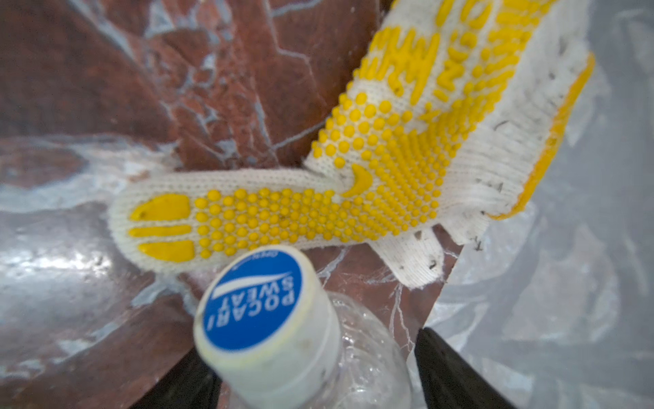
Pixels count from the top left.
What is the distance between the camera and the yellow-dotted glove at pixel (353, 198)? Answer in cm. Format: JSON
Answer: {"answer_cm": 7.8}
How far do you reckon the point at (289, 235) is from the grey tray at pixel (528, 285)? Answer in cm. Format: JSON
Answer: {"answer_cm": null}
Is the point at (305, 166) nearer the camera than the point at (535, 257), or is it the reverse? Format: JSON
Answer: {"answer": "point at (305, 166)"}
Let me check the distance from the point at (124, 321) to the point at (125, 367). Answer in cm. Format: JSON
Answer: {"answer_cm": 2.1}
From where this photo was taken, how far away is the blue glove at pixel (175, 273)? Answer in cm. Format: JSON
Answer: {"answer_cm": null}
